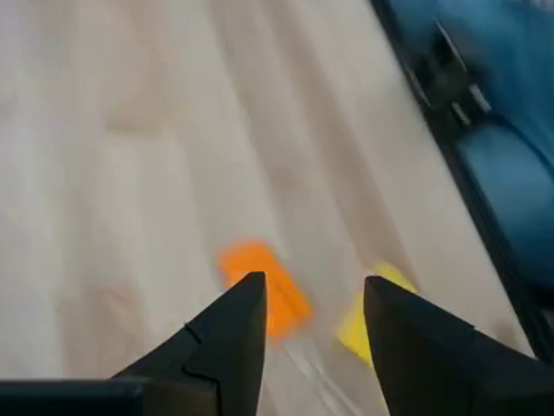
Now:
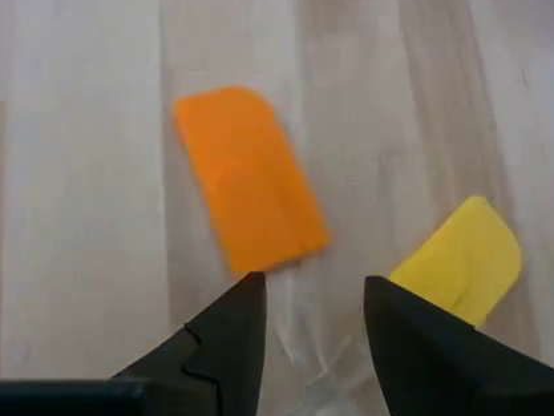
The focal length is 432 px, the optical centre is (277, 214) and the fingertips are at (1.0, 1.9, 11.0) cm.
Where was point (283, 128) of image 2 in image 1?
[276, 257]
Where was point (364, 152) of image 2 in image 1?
[321, 257]
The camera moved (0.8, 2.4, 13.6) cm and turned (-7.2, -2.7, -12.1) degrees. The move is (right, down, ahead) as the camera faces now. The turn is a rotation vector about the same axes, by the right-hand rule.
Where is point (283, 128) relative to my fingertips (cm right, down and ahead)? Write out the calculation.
Match in image 1: (276, 257)
Lens distortion: small
Corrected for the turn = (276, 257) rotated by (7.2, 2.7, 12.1) degrees = (293, 204)
Shift in y = 204 - 128 = 76 px
Pixels from centre = 204 - 214 = -10 px
Depth = (focal length × move down - pixels from centre × move ahead) / shift = (432 × 2.4 - (-10) × 13.6) / 76 = (1036.8 - (-136)) / 76 = 1172.8 / 76 = 15.4 cm
Right of the camera = (x - centre x) × depth / focal length = (283 - 277) × 15.4 / 432 = 0.2 cm
Down from the camera = (y - centre y) × depth / focal length = (128 - 214) × 15.4 / 432 = -3.1 cm
Offset = (right, down, depth) - fingertips = (0.2, -3.1, 15.4) - (1.0, 1.9, 11.0) = (-0.8, -5.0, 4.4) cm
Between the fingers? no
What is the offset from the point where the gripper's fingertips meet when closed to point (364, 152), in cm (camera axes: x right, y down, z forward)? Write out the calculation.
Match in image 1: (321, 257)
Lens distortion: small
Corrected for the turn = (321, 257) rotated by (7.2, 2.7, 12.1) degrees = (337, 213)
Shift in y = 213 - 152 = 61 px
Pixels from centre = 213 - 214 = -1 px
Depth = (focal length × move down - pixels from centre × move ahead) / shift = (432 × 2.4 - (-1) × 13.6) / 61 = (1036.8 - (-13.6)) / 61 = 1050.4 / 61 = 17.2 cm
Right of the camera = (x - centre x) × depth / focal length = (364 - 277) × 17.2 / 432 = 3.5 cm
Down from the camera = (y - centre y) × depth / focal length = (152 - 214) × 17.2 / 432 = -2.5 cm
Offset = (right, down, depth) - fingertips = (3.5, -2.5, 17.2) - (1.0, 1.9, 11.0) = (2.5, -4.4, 6.2) cm
Between the fingers? no
